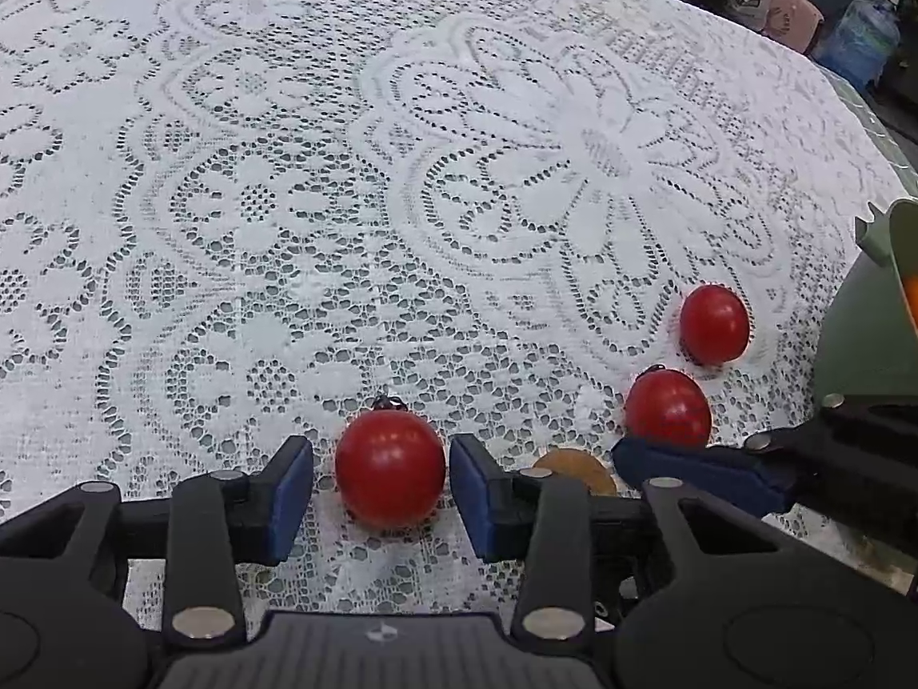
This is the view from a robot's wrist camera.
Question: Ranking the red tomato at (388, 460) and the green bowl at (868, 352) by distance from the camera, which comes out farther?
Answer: It would be the green bowl.

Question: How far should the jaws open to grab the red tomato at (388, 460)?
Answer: Just about 3.2 cm.

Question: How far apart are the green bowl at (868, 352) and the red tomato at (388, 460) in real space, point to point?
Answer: It comes to 19.6 cm.

